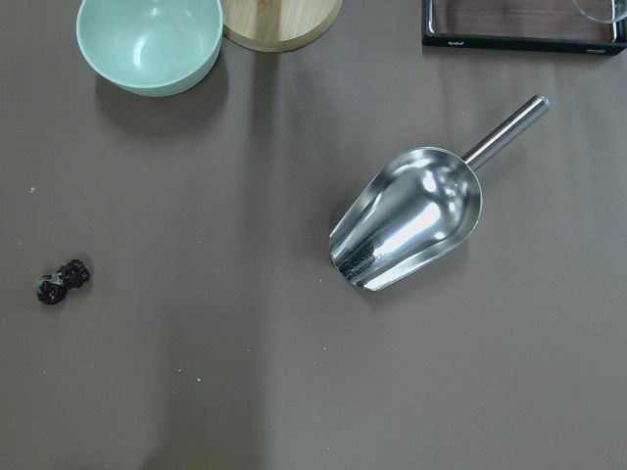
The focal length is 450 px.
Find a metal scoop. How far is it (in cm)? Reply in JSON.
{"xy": [418, 210], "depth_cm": 42.0}
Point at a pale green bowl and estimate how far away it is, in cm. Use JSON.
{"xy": [155, 48], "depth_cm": 46.5}
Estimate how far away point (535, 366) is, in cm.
42.0
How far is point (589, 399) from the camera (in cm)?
41.5
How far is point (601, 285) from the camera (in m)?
0.43
